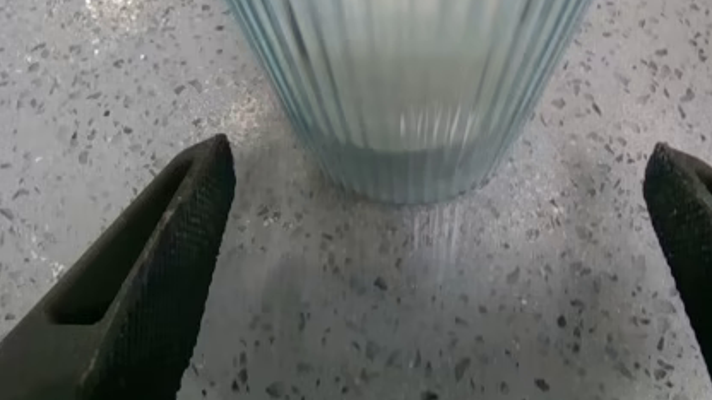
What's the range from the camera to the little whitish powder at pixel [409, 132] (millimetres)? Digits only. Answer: 114
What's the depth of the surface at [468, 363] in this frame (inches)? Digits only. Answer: 5.5
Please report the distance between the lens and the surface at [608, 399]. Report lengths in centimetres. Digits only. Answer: 13.3
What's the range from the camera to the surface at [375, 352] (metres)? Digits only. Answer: 0.143
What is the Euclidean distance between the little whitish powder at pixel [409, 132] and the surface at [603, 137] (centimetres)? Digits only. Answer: 7.9
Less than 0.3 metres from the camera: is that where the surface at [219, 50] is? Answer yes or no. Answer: yes
